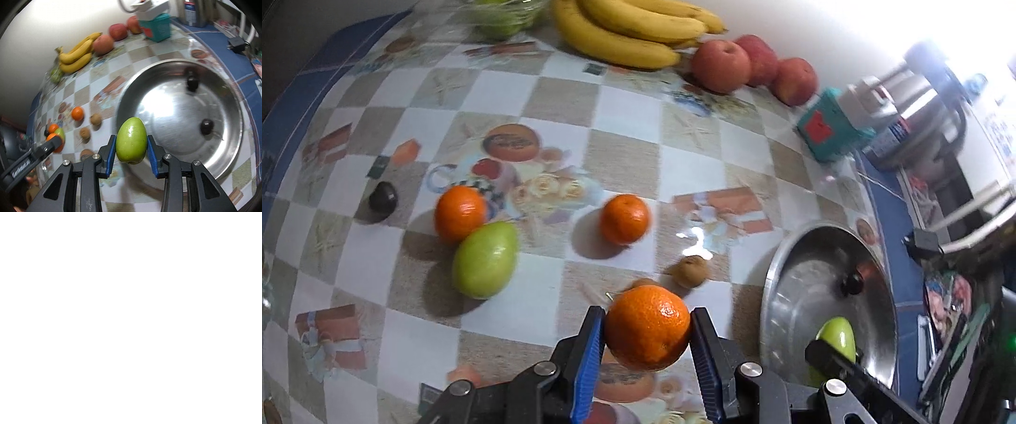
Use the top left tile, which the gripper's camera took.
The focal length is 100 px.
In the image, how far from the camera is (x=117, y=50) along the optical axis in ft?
0.92

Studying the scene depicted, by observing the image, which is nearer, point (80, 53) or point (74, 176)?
point (74, 176)

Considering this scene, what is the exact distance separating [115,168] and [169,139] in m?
0.11

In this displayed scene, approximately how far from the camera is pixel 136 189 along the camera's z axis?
142 millimetres

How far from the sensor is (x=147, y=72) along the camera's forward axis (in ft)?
0.59

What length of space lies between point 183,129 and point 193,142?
0.03 m

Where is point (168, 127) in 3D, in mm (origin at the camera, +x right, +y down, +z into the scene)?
(65, 26, 164)

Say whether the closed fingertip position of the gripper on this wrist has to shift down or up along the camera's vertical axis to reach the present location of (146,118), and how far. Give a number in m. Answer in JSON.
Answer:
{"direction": "up", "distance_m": 0.025}

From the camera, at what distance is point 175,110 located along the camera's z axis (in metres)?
0.17

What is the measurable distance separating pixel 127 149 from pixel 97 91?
19.7cm

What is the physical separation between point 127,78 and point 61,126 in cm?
24.4

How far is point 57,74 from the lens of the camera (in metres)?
0.33

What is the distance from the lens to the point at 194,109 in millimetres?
156

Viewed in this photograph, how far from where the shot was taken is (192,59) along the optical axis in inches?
7.27

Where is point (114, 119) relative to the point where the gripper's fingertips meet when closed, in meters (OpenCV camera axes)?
(-0.029, -0.024, 0.037)

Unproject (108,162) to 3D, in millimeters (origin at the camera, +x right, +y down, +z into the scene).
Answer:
(-18, 42, 74)

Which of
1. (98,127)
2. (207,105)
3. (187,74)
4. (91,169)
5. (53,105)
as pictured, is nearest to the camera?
(91,169)

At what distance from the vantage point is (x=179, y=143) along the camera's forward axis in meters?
0.15

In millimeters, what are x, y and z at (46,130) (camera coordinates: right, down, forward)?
(-309, 69, 266)

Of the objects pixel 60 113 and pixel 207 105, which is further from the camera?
pixel 60 113

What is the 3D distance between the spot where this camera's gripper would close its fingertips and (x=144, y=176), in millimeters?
62

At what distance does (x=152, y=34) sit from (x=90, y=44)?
214mm

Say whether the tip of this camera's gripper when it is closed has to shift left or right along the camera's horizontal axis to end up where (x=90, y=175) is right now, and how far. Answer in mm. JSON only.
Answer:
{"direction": "left", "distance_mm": 29}

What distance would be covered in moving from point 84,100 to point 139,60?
182mm

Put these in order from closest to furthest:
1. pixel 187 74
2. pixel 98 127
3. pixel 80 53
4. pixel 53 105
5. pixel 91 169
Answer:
pixel 91 169 < pixel 187 74 < pixel 98 127 < pixel 80 53 < pixel 53 105

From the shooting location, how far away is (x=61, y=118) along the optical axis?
0.27m

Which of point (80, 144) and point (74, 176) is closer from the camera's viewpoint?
point (74, 176)
